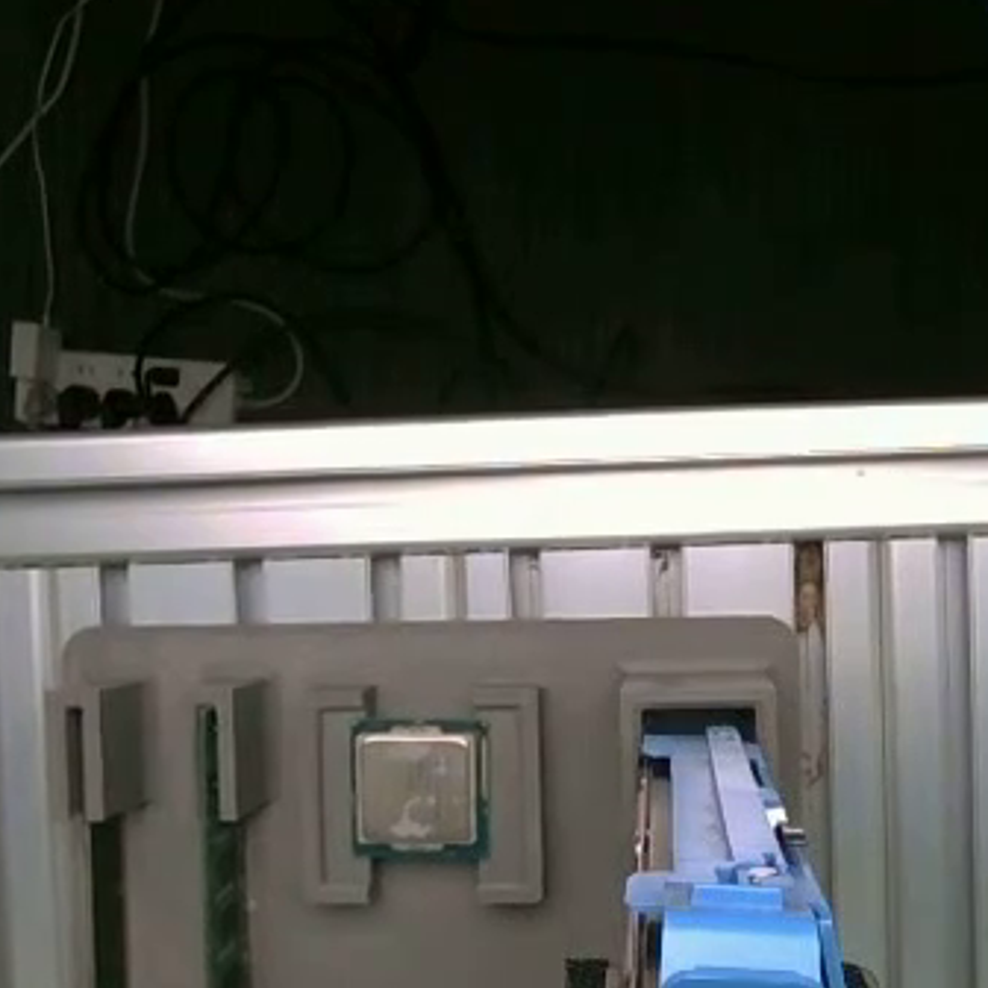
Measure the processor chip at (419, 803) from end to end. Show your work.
Actual size ≈ 3.5 cm
Opposite edges: (419, 724), (419, 854)
Apparent size = 854 - 724 = 130 px
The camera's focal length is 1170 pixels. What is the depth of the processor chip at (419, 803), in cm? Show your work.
Depth = focal length × actual size / apparent size = 1170 × 3.5 / 130 = 31.5 cm
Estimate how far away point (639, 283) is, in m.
1.150
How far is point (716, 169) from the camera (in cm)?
114.4
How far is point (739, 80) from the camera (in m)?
1.140
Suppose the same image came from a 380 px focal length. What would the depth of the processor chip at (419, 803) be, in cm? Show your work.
Depth = focal length × actual size / apparent size = 380 × 3.5 / 130 = 10.2 cm
